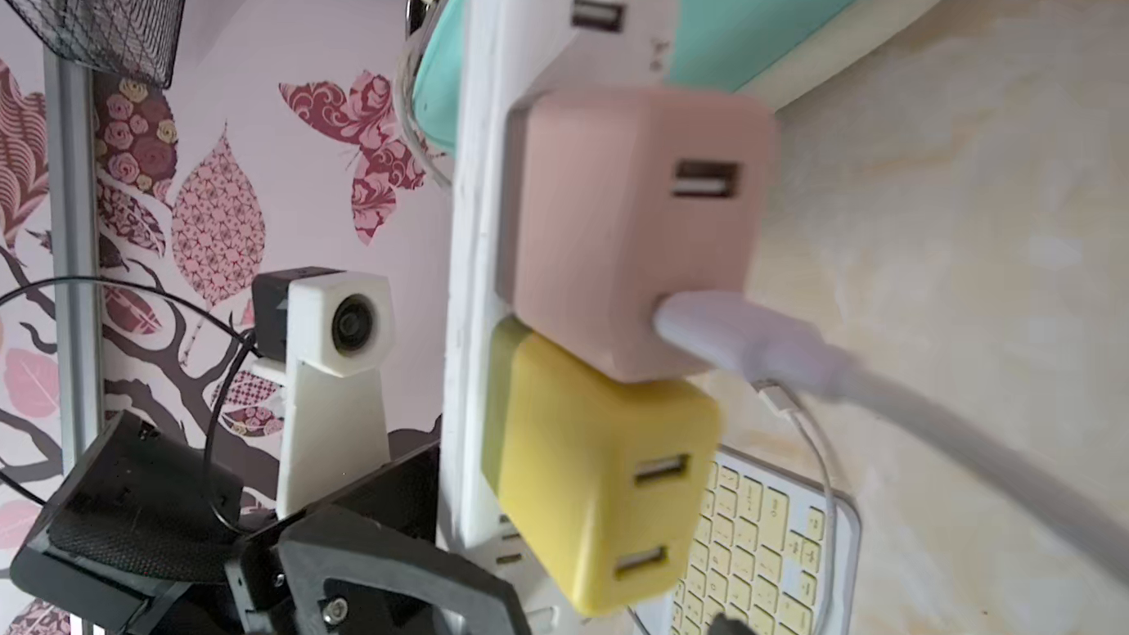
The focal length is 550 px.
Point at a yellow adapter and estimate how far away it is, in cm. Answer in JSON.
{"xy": [596, 449], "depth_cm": 9.0}
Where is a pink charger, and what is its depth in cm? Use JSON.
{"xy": [645, 166], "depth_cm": 7.6}
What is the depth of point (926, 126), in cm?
24.7
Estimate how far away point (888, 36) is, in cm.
24.7
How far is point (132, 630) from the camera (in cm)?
23.2
